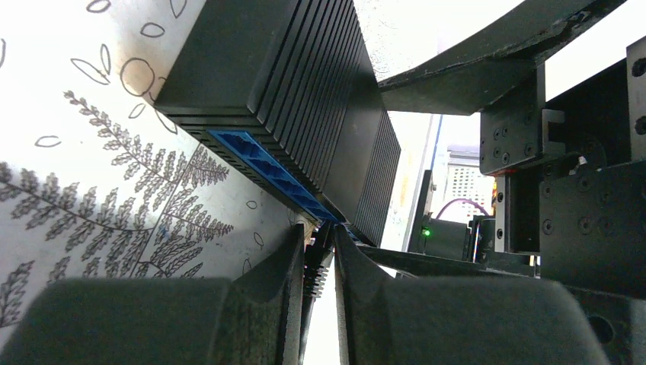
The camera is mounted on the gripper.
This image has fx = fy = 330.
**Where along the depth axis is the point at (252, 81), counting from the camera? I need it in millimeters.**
73 mm from the camera.

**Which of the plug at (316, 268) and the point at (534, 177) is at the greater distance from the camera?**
The point at (534, 177) lies farther out.

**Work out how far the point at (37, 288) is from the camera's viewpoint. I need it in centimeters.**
Estimated at 6.2 cm.

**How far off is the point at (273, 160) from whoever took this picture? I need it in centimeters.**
9.4 cm.

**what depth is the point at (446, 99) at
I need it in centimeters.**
Somewhere near 17.6 cm.

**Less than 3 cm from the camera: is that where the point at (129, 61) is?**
No.

